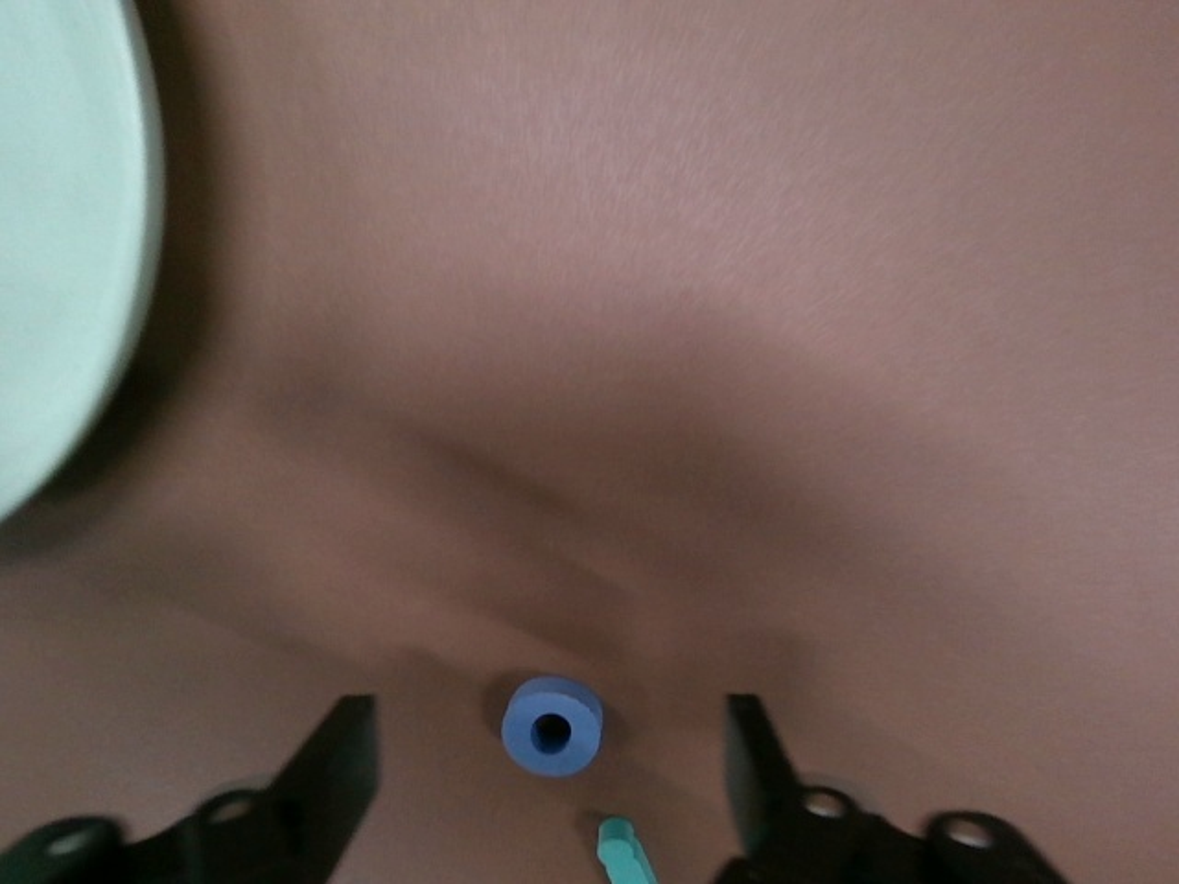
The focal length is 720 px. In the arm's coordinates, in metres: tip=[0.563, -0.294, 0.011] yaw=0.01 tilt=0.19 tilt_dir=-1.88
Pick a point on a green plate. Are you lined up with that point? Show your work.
Green plate: at (58, 242)
Going straight down, the gripper lands at: (556, 685)
Offset right in the image ≈ -0.108 m
Offset up in the image ≈ 0.108 m
Image right, in the arm's axes = (cos(yaw), sin(yaw)) = (cos(0.01), sin(0.01)) = (1.000, 0.010)
Image up, in the arm's axes = (-sin(yaw), cos(yaw)) = (-0.010, 1.000)
Move = offset right * image right + offset up * image up = -0.108 * (1.000, 0.010) + 0.108 * (-0.010, 1.000) = (-0.109, 0.107) m
Target = tip + move = (0.563, -0.294) + (-0.109, 0.107) = (0.454, -0.187) m
Distance to move = sqrt((-0.109)^2 + 0.107^2) = 0.153 m
Lined up (within 0.02 m)? 0.153 >= 0.02, so no
